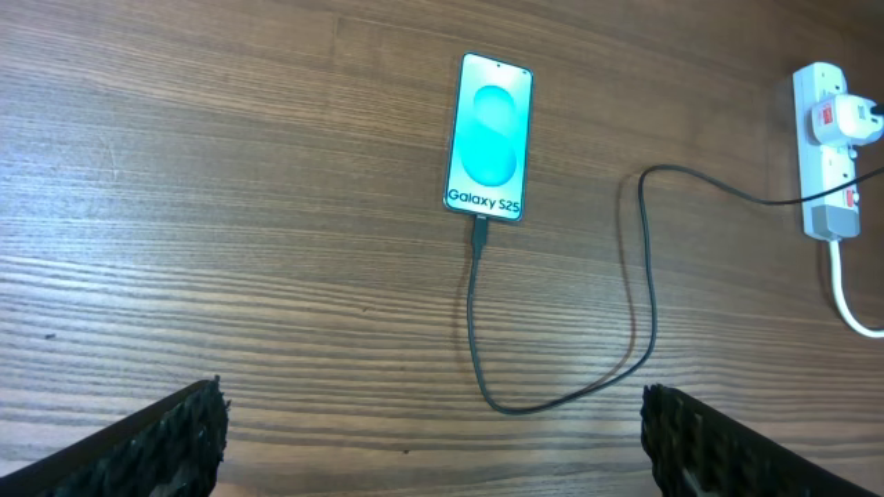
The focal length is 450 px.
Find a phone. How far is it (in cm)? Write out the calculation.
Location: (495, 87)
Opposite edges: (453, 132), (527, 141)
Span in the image = sqrt((527 - 453)^2 + (141 - 132)^2) = 75 px
Actual span: about 6.8 cm
Depth = focal length * actual span / span in the image = 450 * 6.8 / 75 = 40.8 cm
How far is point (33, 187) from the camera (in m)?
0.291
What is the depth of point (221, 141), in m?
0.330
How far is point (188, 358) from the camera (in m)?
0.303
